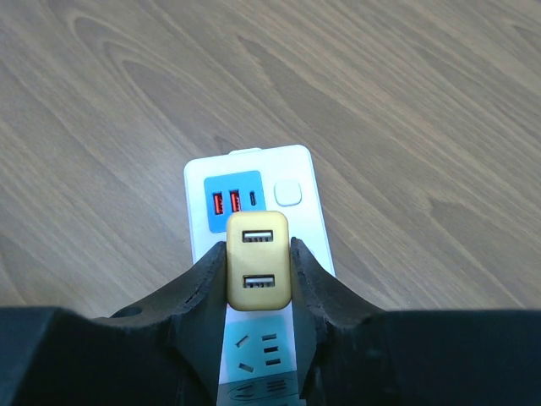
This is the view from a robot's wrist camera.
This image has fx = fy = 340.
Input: So is the spot at pixel (103, 306) further from the camera than 0.4 m, would you say? (Y/N)
Output: N
Input: Please tell me the depth of the spot at pixel (19, 277) as seen from the camera. Use metres. Reply in plain English.
Output: The distance between the lens and the spot at pixel (19, 277) is 0.211 m.
Input: At what distance from the camera does the spot at pixel (412, 62) appear in metres? Reply in plain English.
Output: Relative to the camera, the spot at pixel (412, 62) sits at a depth of 0.259 m.
Input: Tell me how far into the scene the spot at pixel (189, 96) sits, measured from the camera. Use metres. Reply in plain English.
Output: From where the picture was taken, the spot at pixel (189, 96) is about 0.245 m away.
Input: Estimate depth: the spot at pixel (46, 216). Use metres. Reply in plain English.
Output: The camera depth at the spot at pixel (46, 216) is 0.220 m.
Input: what is distance of the spot at pixel (331, 35) to the camera
Use metres. Reply in plain English.
Output: In this image, the depth of the spot at pixel (331, 35) is roughly 0.263 m.
